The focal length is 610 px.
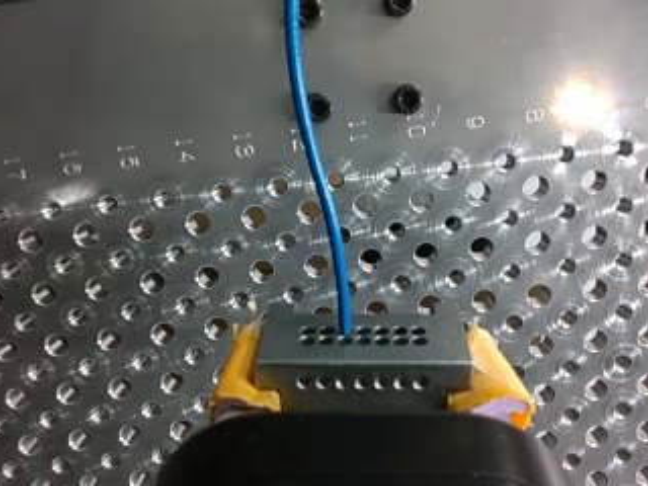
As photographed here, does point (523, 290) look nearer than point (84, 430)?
Yes

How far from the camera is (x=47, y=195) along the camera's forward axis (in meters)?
0.220

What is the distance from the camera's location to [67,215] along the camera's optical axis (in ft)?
0.727

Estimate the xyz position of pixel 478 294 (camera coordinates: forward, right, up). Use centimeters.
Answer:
(22.5, 5.8, -1.9)

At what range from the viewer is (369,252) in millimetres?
224

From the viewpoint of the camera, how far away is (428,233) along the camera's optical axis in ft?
0.711

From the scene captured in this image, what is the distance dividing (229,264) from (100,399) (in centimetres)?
7.5

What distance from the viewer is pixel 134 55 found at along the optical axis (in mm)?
208

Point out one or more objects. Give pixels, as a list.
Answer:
- connector [359,351]

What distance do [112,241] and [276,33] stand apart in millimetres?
93

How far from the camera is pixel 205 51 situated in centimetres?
20.7

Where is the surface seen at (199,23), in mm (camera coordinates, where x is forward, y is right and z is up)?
(205, -41, 72)

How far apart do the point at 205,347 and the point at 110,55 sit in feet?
0.350

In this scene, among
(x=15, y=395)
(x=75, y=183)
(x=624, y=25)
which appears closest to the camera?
(x=624, y=25)

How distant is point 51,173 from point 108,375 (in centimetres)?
7.7

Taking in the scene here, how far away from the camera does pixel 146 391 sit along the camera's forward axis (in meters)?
0.236

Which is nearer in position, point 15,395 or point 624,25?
point 624,25

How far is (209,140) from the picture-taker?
21.3 cm
